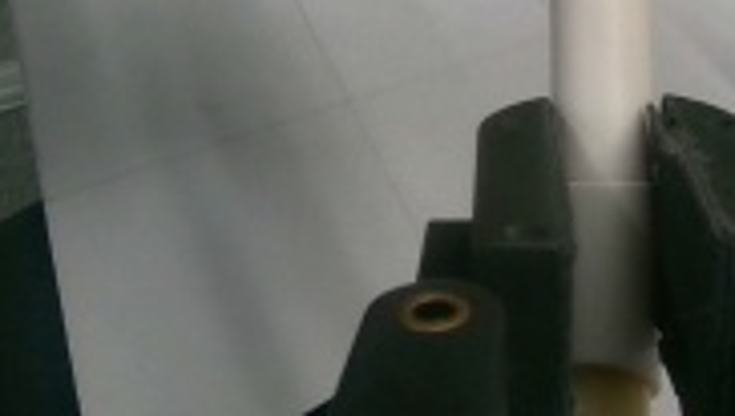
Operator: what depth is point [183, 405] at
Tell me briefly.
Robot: It's 10.5 inches away.
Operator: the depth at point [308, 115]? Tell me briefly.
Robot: Point [308, 115] sits about 13.0 inches away.
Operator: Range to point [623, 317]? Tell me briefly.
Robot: About 3.4 inches.
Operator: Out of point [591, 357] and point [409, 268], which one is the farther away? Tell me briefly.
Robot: I think point [409, 268].
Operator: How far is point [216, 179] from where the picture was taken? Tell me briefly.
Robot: Maybe 12.4 inches.
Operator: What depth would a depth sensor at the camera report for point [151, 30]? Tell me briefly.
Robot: That's 14.5 inches.
